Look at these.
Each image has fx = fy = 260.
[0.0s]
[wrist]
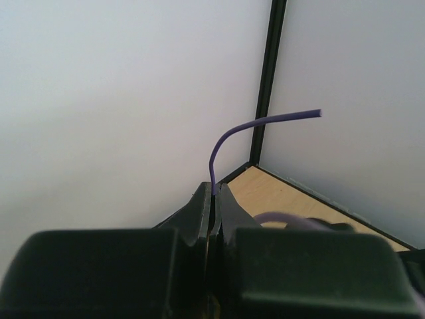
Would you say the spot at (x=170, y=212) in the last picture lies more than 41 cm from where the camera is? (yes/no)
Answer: Yes.
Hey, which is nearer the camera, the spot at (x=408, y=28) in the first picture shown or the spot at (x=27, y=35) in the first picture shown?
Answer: The spot at (x=27, y=35) in the first picture shown.
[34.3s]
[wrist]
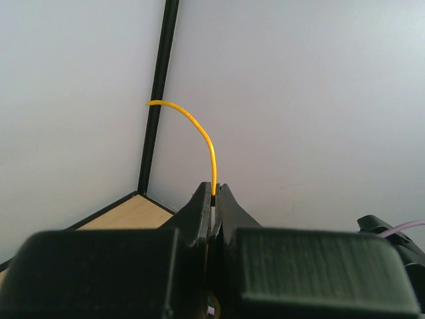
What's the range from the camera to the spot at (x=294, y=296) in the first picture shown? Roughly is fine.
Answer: 3 cm.
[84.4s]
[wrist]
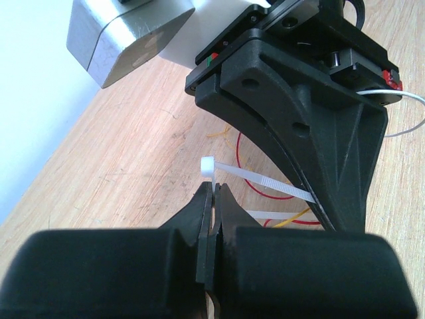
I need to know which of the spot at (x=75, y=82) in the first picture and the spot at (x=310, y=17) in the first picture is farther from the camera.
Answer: The spot at (x=310, y=17) in the first picture.
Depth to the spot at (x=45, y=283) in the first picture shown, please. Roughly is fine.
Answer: 3 cm.
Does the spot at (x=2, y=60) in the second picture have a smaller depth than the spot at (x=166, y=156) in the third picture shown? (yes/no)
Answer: No.
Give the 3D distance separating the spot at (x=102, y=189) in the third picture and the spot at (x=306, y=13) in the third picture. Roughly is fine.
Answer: 39 cm.
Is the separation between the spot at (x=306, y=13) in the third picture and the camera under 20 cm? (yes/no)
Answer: Yes.
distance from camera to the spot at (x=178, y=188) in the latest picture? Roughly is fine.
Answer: 33 cm.
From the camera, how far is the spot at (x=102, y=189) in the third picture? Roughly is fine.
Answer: 41 cm.
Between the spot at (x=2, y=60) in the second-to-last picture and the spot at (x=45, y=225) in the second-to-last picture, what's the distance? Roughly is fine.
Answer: 45 cm.
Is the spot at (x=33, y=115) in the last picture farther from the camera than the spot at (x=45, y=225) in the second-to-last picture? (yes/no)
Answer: No.
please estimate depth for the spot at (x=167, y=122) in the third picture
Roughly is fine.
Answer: 42 cm.
